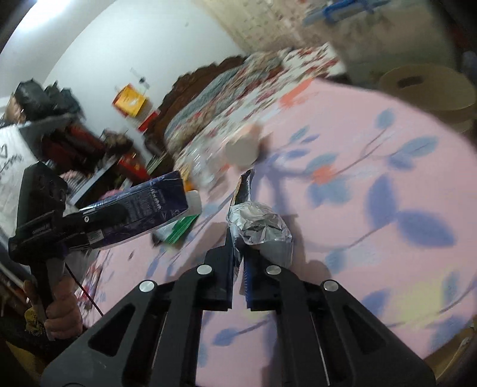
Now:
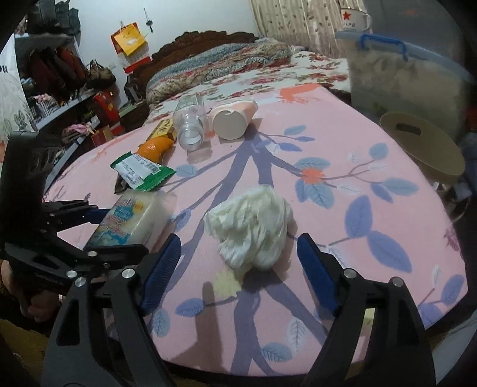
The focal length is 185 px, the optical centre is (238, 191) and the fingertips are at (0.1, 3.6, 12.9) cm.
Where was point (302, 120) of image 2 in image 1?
[304, 121]
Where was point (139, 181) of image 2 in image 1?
[169, 231]
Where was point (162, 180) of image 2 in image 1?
[190, 224]
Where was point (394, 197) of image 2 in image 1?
[415, 161]
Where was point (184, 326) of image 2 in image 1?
[219, 355]
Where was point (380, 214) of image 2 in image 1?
[405, 188]
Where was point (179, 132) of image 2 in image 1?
[195, 176]
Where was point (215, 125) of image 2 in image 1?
[228, 157]
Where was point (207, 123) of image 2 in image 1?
[220, 159]
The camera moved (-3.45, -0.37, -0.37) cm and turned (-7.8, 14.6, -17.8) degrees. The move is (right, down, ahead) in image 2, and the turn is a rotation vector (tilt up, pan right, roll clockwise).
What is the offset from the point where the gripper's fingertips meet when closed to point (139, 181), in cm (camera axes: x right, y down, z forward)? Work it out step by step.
In image 1: (169, 231)
Lens distortion: too large to triangulate
Depth by eye ≈ 22.6 cm
Right of the camera ≈ -13.4 cm
Down from the camera ≈ -1.3 cm
Offset = (right, down, depth) − fingertips = (-13.4, -1.3, 22.6) − (0.1, 3.6, 12.9) = (-13.5, -4.9, 9.7) cm
Between the fingers? no
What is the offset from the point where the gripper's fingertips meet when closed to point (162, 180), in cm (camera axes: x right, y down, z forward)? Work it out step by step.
In image 1: (190, 224)
Lens distortion: too large to triangulate
Depth by eye ≈ 24.2 cm
Right of the camera ≈ -10.5 cm
Down from the camera ≈ -1.5 cm
Offset = (right, down, depth) − fingertips = (-10.5, -1.5, 24.2) − (0.1, 3.6, 12.9) = (-10.6, -5.1, 11.3) cm
Between the fingers? no
